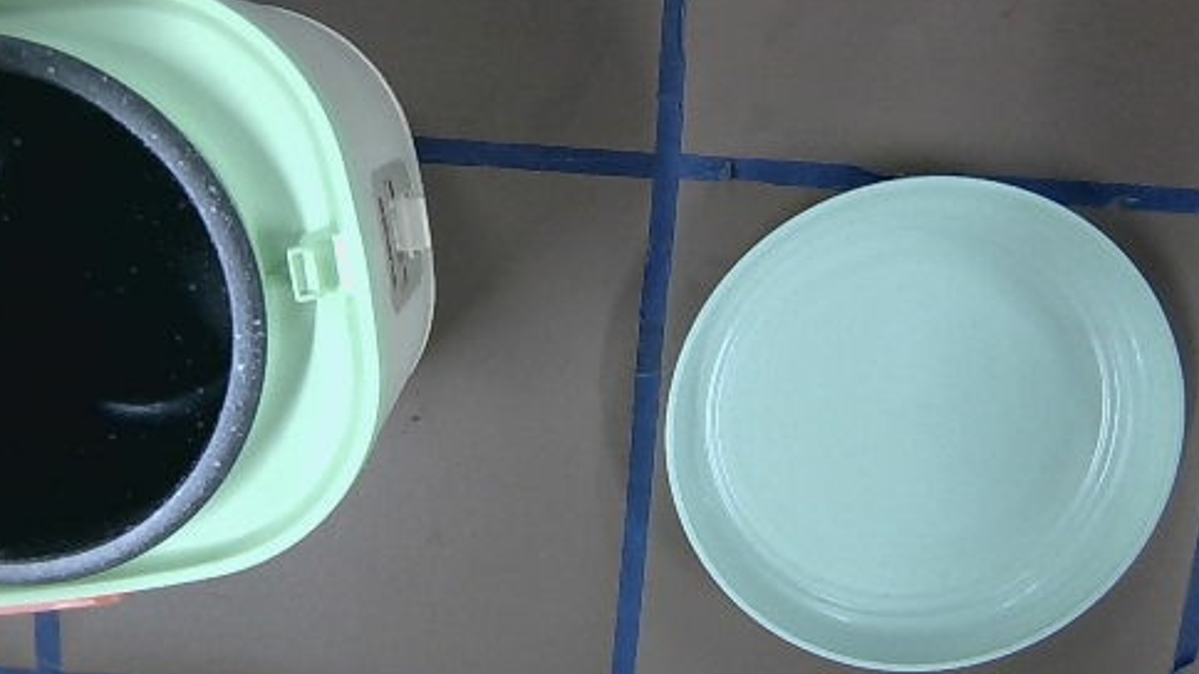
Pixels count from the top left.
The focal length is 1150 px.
Ignore everything else; how wide is the green plate at (927,410)? 8.0 inches
